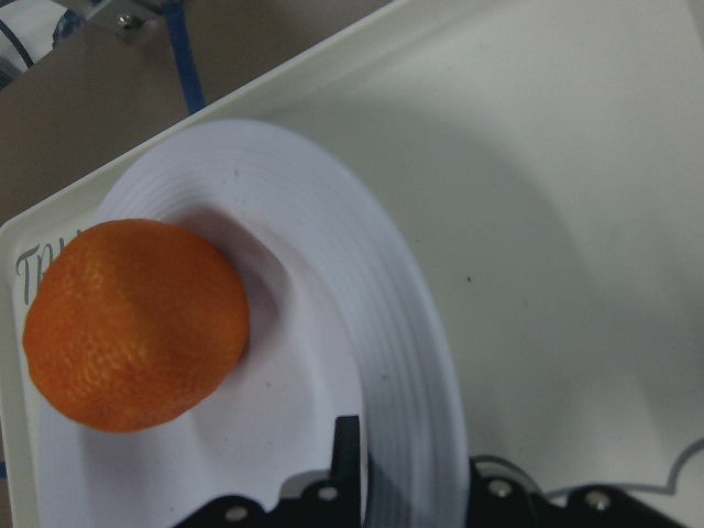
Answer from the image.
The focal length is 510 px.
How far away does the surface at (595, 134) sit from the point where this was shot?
Approximately 16cm.
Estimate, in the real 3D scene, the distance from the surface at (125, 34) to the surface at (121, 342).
Around 19cm, point to point.
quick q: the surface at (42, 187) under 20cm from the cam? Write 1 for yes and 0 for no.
0
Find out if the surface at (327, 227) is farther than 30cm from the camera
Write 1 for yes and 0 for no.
0
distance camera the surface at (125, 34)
27cm, roughly.
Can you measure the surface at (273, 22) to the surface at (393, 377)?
My estimate is 17cm.
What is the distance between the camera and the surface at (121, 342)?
16cm.
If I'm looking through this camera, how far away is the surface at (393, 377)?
13cm.
